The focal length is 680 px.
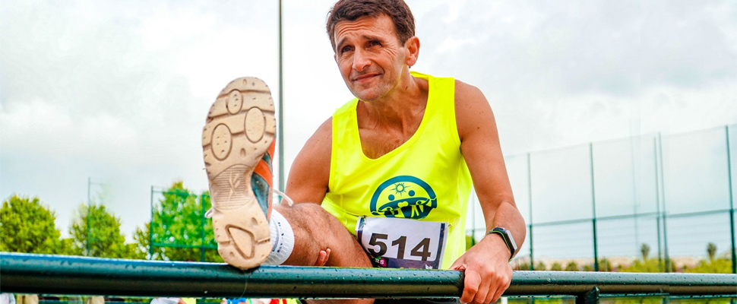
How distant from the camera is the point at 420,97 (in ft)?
8.13

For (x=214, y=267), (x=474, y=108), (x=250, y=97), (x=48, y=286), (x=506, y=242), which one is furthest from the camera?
(x=474, y=108)

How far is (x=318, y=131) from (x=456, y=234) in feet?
2.11

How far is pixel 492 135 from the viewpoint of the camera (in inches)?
87.9

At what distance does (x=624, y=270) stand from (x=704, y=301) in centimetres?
153

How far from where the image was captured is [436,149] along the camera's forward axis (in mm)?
2332

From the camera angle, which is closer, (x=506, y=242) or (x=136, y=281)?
(x=136, y=281)

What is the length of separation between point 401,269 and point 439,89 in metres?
1.35

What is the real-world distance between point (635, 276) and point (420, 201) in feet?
3.10

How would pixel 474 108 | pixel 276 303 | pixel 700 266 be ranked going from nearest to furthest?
pixel 474 108, pixel 276 303, pixel 700 266

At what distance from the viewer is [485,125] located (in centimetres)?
226

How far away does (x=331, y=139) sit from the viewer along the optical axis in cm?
250

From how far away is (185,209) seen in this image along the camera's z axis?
44.2ft

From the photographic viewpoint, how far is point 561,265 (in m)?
11.0

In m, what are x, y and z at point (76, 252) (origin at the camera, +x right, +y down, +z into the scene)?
(-6.35, 2.19, 14.78)

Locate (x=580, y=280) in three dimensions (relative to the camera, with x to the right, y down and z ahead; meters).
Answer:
(0.44, 0.27, 1.41)

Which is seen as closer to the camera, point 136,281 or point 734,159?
point 136,281

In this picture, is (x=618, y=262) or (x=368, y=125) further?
(x=618, y=262)

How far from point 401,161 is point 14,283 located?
5.46 ft

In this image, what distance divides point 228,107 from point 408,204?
1.21 meters

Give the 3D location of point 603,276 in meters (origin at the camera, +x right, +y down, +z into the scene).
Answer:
(0.50, 0.26, 1.44)

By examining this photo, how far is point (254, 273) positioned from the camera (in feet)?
3.26

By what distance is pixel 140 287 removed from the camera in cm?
87
